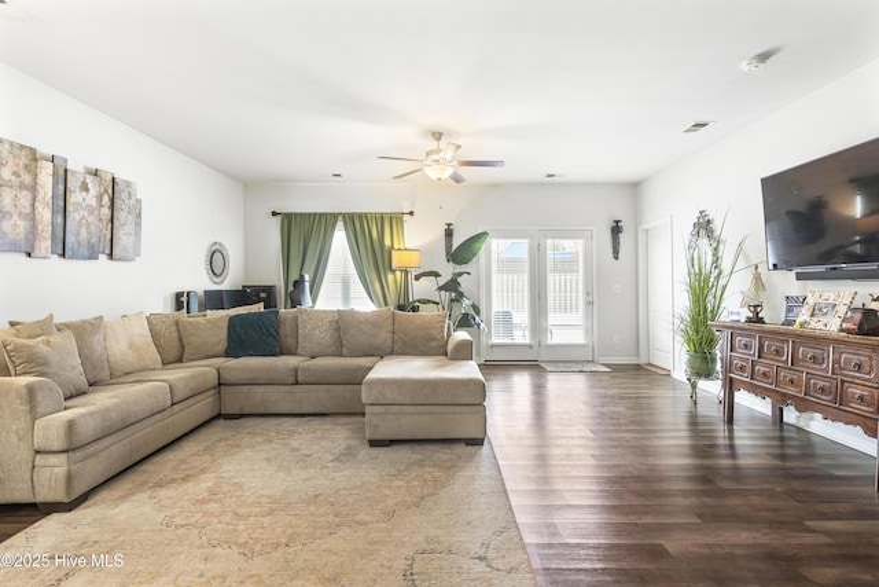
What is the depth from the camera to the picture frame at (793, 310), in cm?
345.5
